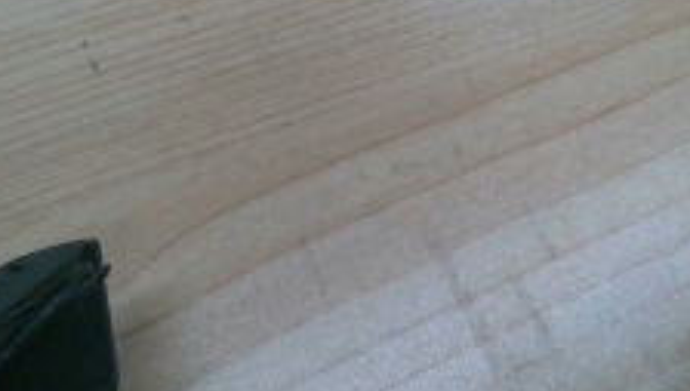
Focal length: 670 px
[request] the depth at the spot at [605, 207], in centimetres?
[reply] 10.9
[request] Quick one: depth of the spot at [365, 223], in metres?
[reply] 0.109
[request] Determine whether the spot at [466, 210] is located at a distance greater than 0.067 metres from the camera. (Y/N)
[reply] Y
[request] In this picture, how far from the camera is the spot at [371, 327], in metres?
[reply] 0.100
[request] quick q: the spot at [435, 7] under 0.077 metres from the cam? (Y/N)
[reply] N
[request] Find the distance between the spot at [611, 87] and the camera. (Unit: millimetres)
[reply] 121
